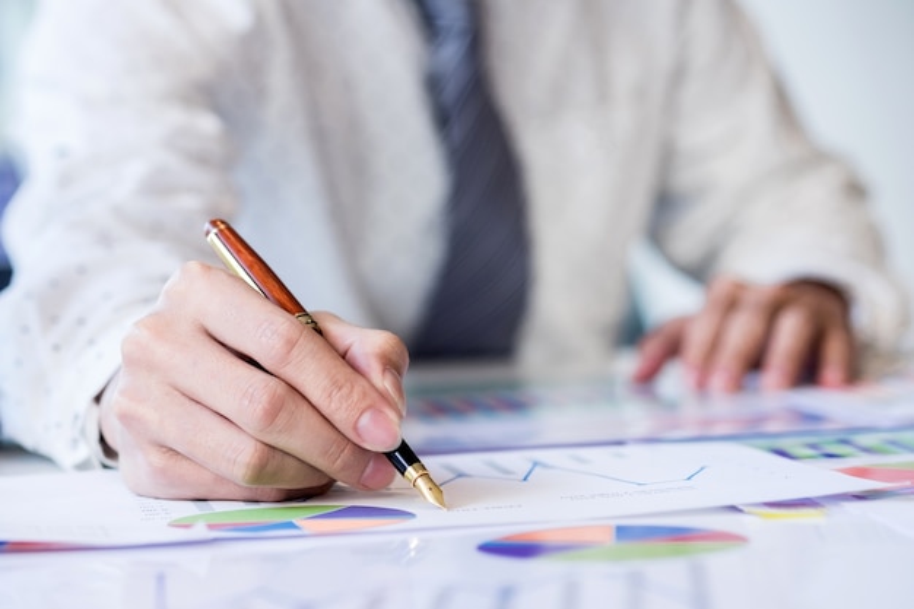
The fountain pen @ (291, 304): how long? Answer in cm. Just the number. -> 13.2
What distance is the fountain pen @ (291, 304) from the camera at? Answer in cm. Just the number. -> 56.7
